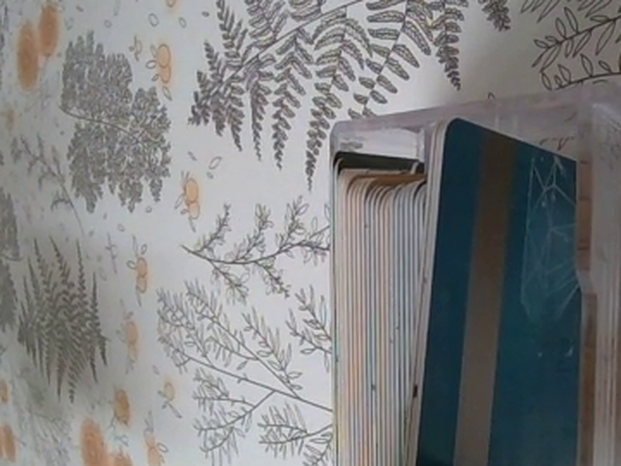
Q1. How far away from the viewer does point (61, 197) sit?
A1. About 40.7 centimeters.

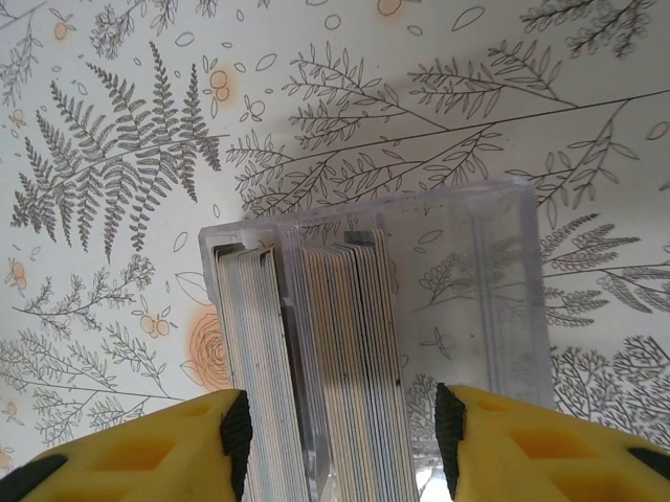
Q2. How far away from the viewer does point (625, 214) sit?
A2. About 12.8 centimeters.

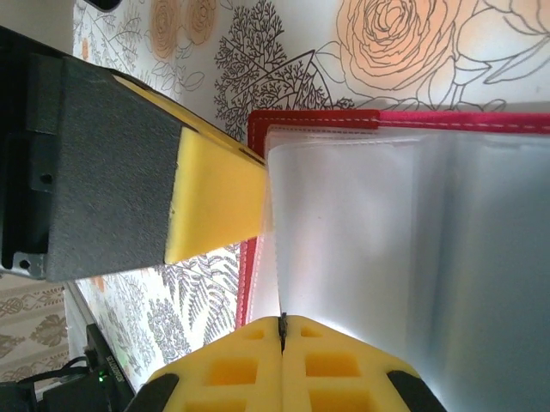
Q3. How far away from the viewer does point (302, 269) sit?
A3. About 12.4 centimeters.

